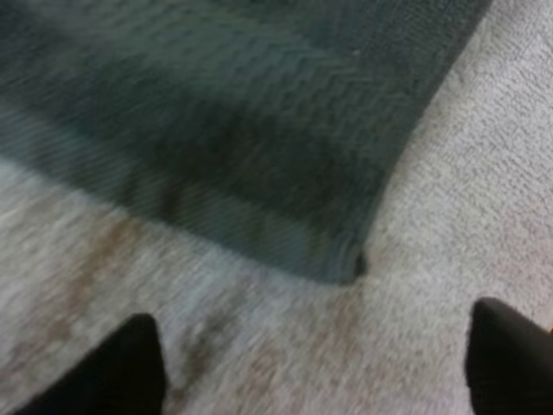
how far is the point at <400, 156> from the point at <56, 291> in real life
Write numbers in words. thirteen centimetres
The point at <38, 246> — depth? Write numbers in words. seventeen centimetres
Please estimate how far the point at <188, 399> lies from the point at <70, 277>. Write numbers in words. six centimetres
